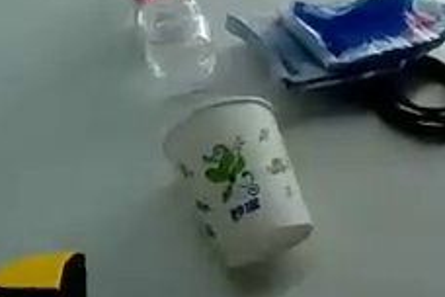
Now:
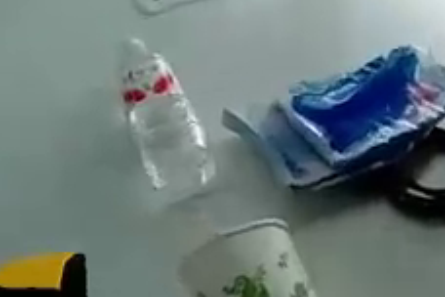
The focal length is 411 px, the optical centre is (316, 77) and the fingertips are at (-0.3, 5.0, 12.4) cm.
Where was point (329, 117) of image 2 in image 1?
[327, 26]
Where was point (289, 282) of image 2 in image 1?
[267, 155]
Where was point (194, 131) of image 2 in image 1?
[198, 26]
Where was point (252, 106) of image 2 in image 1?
[256, 17]
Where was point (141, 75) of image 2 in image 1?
out of view
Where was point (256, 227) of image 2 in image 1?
[240, 102]
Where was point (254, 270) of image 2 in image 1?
[233, 140]
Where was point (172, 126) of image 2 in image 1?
[178, 20]
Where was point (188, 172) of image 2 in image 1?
[189, 65]
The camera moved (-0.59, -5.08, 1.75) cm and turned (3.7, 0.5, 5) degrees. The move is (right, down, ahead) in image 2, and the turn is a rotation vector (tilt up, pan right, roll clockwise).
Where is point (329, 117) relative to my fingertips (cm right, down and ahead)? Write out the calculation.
In image 1: (327, 26)
Lens distortion: small
With the camera's turn undone = (327, 26) rotated by (-3.7, -0.5, -5) degrees = (320, 52)
Disparity in y = 52 - 117 = -65 px
Pixels from centre = 52 - 77 = -25 px
Depth = (focal length * move down - pixels from centre * move ahead) / disparity = (411 * (-5.08) - (-25) * 1.75) / (-65) = (-2087.88 - (-43.75)) / (-65) = -2044.13 / (-65) = 31.4 cm
Right of the camera = (x - centre x) * depth / focal length = (329 - 316) * 31.4 / 411 = 1.0 cm
Down from the camera = (y - centre y) * depth / focal length = (117 - 77) * 31.4 / 411 = 3.1 cm
Offset = (right, down, depth) - fingertips = (1.0, 3.1, 31.4) - (-0.3, 5.0, 12.4) = (1.3, -1.9, 19.0) cm
Would closing now pinch that exact spot? no
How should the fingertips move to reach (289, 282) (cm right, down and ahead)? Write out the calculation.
In image 1: (267, 155)
Lens distortion: too large to triangulate
Depth by eye: about 19.8 cm
Right of the camera: about -1.4 cm
Down from the camera: about 10.8 cm
Offset = (right, down, depth) - fingertips = (-1.4, 10.8, 19.8) - (-0.3, 5.0, 12.4) = (-1.1, 5.8, 7.4) cm
Would closing now pinch that exact spot? no
